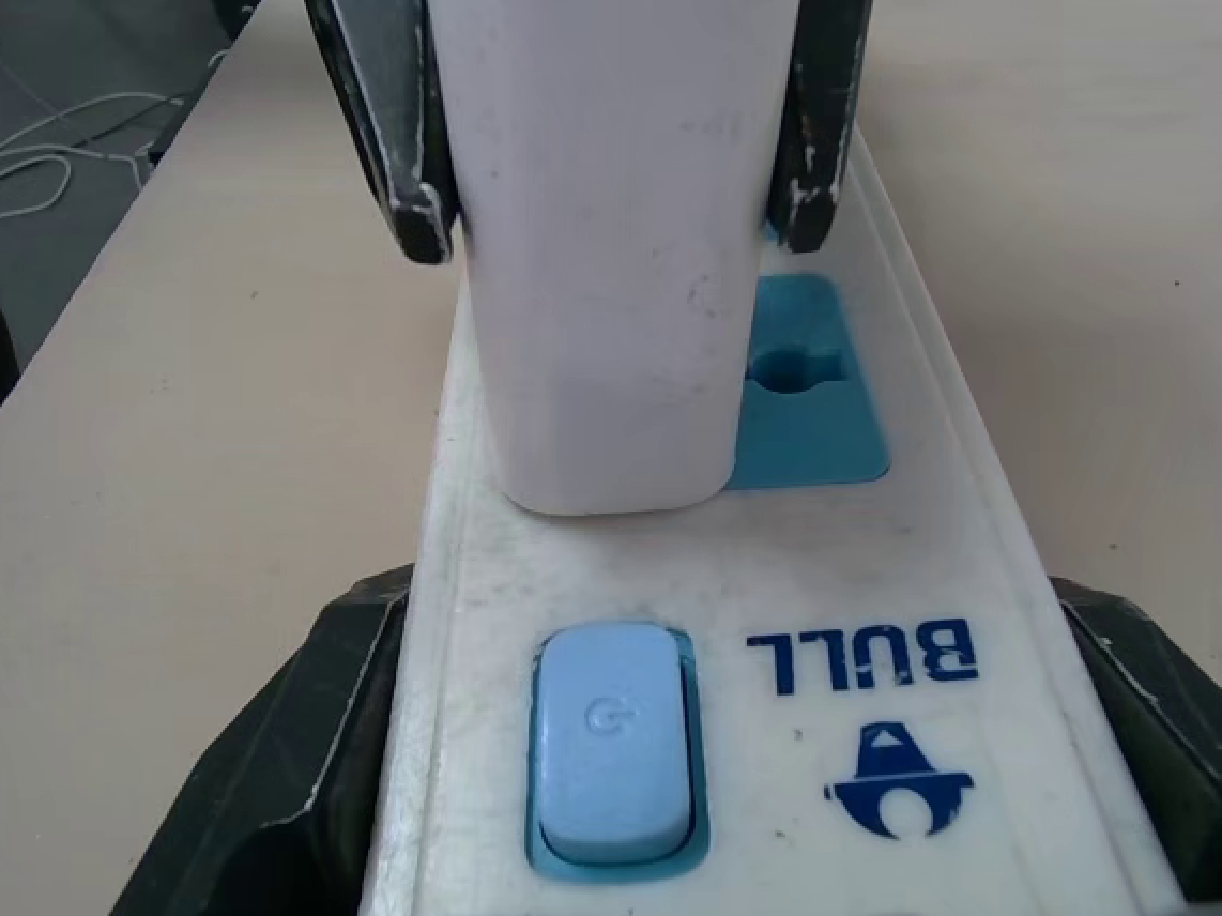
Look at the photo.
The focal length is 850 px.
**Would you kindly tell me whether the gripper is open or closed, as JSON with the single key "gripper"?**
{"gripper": "open"}

**Roughly how long would you say the pale blue rocker switch near (x=606, y=739) is?**
19 millimetres.

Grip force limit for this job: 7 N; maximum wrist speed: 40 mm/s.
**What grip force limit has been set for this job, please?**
7 N

**What would you say the width of the pale blue rocker switch near (x=606, y=739) is?**
12 millimetres.

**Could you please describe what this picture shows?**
A close-up view on a pale tabletop shows dark gripper fingers around a white power strip with blue parts and a white block-shaped plug sitting on it, with some loose cables in the background.

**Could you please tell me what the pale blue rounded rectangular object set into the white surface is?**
It is a power switch.

